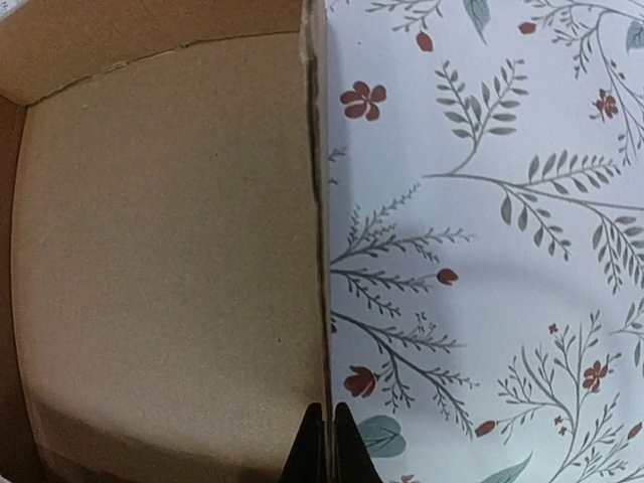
- Looking from the camera, how much further away is point (71, 145) than point (586, 51)?
- About 23 millimetres.
- How far does point (581, 97) lie from the point of view of this shot?
- 107 millimetres or so.
- How far away does point (59, 38) sit from the point where this was shot?
- That's 104 millimetres.
- How far does the camera sit from point (128, 298)?
- Estimated at 123 millimetres.
- What's the depth to point (160, 397)?
- Roughly 120 millimetres from the viewpoint.
